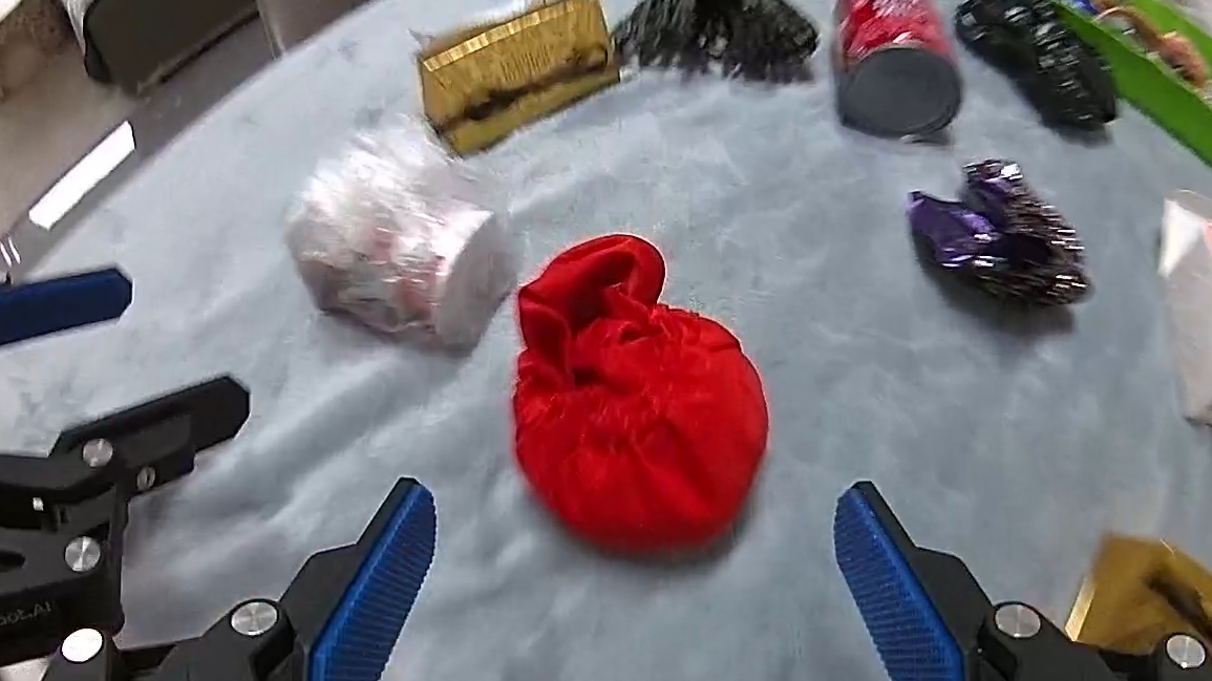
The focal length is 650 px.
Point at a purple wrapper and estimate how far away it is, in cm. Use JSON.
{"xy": [998, 238], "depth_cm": 23.3}
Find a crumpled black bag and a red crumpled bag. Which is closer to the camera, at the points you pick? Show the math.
Crumpled black bag: pixel (1040, 55), depth ≈ 29.8 cm
Red crumpled bag: pixel (636, 417), depth ≈ 16.3 cm
Compare the depths: 16.3 < 29.8
Closer to the camera: red crumpled bag
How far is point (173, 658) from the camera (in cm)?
6.1
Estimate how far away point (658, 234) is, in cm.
26.9
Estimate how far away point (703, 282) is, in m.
0.26
